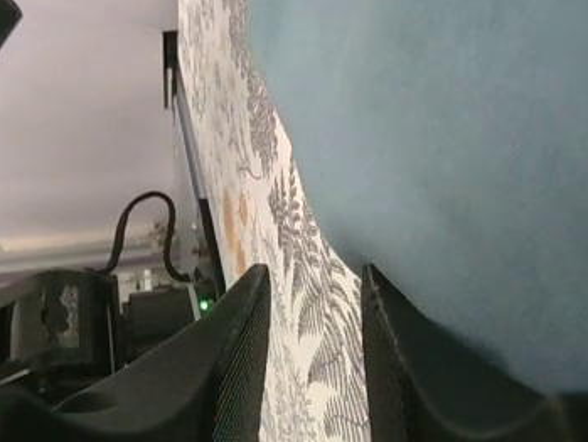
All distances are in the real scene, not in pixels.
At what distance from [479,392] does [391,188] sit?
0.072 meters

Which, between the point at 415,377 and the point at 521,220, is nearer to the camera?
the point at 415,377

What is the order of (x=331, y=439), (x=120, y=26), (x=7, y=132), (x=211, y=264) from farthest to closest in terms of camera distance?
(x=7, y=132)
(x=120, y=26)
(x=211, y=264)
(x=331, y=439)

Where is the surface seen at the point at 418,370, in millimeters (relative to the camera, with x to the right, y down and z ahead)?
(16, 19, 87)

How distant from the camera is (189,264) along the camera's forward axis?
0.617 meters

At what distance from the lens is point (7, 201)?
74.6 centimetres

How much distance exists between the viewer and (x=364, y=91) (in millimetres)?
154

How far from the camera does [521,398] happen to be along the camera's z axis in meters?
0.076

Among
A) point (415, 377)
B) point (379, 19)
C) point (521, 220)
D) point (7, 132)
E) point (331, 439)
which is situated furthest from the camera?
point (7, 132)

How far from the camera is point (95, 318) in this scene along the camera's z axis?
1.405 feet

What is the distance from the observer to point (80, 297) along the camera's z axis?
0.430 meters

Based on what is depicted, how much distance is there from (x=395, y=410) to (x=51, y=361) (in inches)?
14.03

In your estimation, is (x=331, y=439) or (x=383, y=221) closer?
(x=383, y=221)

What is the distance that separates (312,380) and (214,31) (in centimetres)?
23.0

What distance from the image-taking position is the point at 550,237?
101mm

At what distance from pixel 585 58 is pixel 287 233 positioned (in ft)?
0.595

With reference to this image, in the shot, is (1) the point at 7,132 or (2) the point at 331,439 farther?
(1) the point at 7,132

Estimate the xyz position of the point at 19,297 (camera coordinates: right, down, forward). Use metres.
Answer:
(-0.174, 0.048, 0.429)

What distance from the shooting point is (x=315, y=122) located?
0.182 meters

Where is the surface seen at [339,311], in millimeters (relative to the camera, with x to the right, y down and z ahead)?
(14, 28, 207)

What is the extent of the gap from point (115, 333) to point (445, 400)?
0.394 metres

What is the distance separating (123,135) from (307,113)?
0.571 meters

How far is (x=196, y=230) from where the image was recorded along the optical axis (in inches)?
21.58
